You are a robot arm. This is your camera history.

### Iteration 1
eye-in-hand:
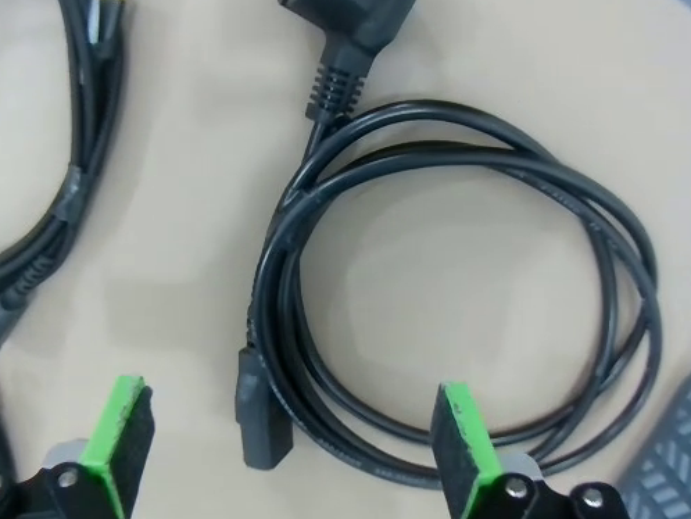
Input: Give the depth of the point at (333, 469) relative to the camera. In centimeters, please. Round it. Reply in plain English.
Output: The point at (333, 469) appears at a camera distance of 20 cm.
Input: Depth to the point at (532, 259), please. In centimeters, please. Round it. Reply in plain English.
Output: Measured from the camera, the point at (532, 259) is 18 cm away.
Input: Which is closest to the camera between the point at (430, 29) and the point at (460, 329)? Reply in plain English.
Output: Weighing the point at (430, 29) against the point at (460, 329) for camera distance, the nearer is the point at (430, 29).

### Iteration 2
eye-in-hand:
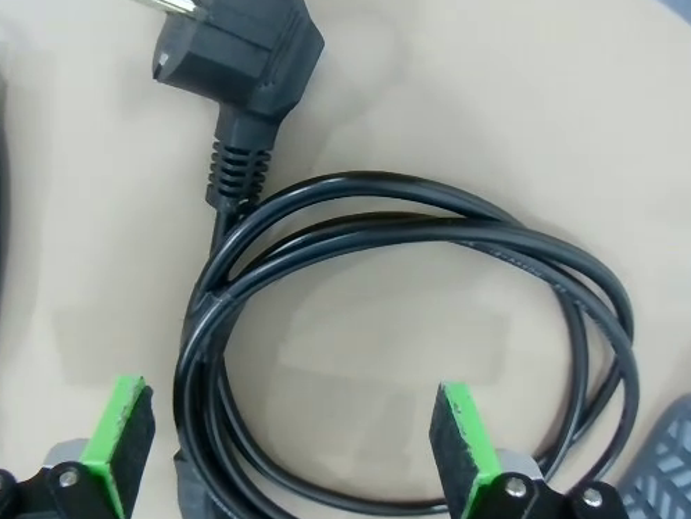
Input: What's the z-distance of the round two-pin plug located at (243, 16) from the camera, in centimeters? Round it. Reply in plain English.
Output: The round two-pin plug located at (243, 16) sits 10 cm from the camera.
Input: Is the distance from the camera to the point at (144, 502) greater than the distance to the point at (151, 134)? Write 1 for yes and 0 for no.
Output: 1
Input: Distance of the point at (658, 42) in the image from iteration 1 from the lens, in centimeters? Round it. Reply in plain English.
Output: Looking through the camera, the point at (658, 42) in the image from iteration 1 is about 16 cm away.
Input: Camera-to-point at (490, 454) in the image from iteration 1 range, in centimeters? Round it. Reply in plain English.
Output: The point at (490, 454) in the image from iteration 1 has a depth from the camera of 10 cm.
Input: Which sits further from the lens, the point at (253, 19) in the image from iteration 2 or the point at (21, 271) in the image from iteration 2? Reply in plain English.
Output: In terms of distance to the camera, between the point at (21, 271) in the image from iteration 2 and the point at (253, 19) in the image from iteration 2 the larger belongs to the point at (21, 271) in the image from iteration 2.
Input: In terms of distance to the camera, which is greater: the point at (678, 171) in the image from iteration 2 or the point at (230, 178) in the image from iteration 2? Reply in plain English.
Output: Of the point at (678, 171) in the image from iteration 2 and the point at (230, 178) in the image from iteration 2, the one sitting further away is the point at (678, 171) in the image from iteration 2.
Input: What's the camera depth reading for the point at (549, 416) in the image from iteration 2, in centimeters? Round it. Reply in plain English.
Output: The depth at the point at (549, 416) in the image from iteration 2 is 18 cm.
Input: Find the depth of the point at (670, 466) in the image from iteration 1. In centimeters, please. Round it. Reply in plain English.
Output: From the lens, the point at (670, 466) in the image from iteration 1 is about 19 cm away.
